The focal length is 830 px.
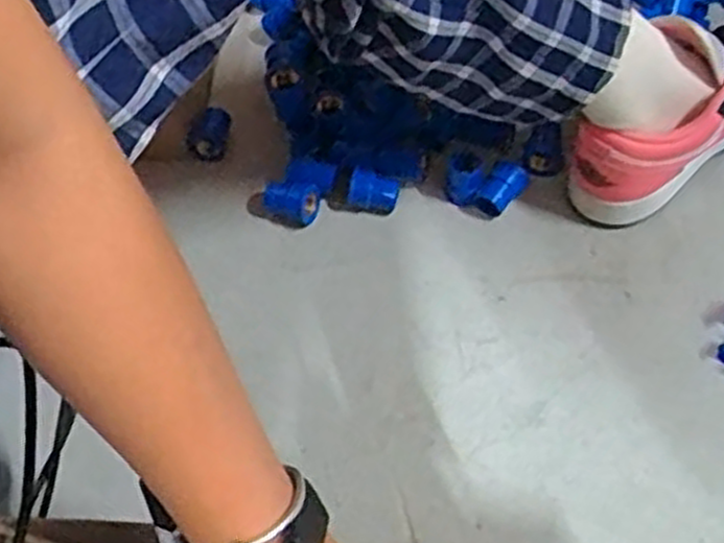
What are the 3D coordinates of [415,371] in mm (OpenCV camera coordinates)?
(38, 72, 598)

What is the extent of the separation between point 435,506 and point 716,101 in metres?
0.336

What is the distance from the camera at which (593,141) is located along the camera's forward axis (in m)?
0.600

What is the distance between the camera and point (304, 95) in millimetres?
685

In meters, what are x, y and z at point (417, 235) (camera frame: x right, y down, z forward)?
(0.044, -0.029, 0.659)

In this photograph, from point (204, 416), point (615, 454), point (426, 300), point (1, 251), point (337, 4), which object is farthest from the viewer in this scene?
point (426, 300)

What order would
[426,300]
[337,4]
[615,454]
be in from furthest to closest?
[426,300] > [615,454] > [337,4]

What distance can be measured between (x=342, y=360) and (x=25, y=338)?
344 mm

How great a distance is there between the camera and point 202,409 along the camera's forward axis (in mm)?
302

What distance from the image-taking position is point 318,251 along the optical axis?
66.1cm

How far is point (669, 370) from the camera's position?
1.932 feet

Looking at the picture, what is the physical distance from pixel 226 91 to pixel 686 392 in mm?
464

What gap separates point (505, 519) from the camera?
538 millimetres

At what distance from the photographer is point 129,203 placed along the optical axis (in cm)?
27.7

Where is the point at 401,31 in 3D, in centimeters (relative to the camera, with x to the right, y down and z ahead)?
(2.4, -14.2, 49.4)

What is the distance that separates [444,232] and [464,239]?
0.017 m

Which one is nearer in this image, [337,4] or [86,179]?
[86,179]

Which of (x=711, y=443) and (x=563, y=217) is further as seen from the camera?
(x=563, y=217)

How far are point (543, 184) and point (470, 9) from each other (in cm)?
21.5

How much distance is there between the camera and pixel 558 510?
0.539 meters

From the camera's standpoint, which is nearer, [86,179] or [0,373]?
[86,179]

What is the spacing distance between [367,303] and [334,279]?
0.111ft

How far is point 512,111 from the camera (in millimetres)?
599
